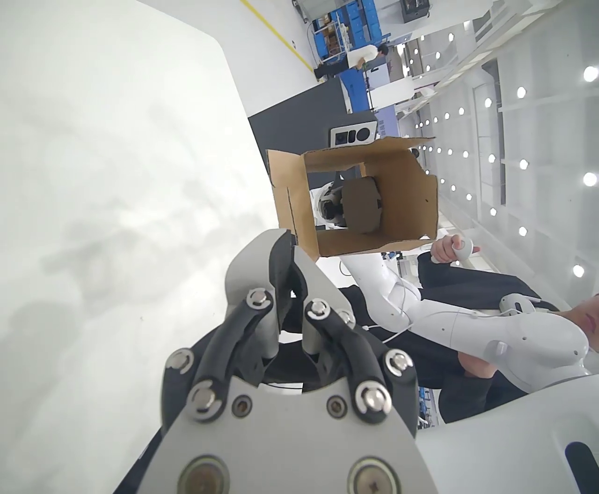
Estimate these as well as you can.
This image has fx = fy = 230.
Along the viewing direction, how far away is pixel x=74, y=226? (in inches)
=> 9.4in.
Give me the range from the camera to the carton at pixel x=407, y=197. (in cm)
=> 18.7cm.
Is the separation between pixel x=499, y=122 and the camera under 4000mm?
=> Nope.
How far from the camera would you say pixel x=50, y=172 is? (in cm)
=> 22.2cm.
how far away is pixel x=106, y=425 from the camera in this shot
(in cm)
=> 22.7cm.
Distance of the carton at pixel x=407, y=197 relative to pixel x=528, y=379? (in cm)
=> 43.8cm.
